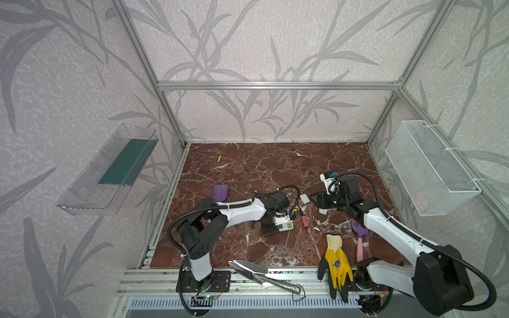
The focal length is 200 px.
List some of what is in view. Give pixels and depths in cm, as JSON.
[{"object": "green mat on shelf", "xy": [131, 161], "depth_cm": 66.4}, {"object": "white wire mesh basket", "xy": [434, 180], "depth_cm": 65.1}, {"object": "metal garden trowel", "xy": [259, 274], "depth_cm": 78.5}]
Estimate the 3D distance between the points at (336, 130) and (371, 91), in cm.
29.7
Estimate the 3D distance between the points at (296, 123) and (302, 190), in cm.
41.8
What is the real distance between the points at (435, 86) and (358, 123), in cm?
41.8
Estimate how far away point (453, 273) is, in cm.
43.8
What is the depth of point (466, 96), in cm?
67.8
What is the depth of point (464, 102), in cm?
68.5
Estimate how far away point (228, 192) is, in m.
1.011
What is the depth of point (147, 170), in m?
0.939
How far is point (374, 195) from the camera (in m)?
1.013
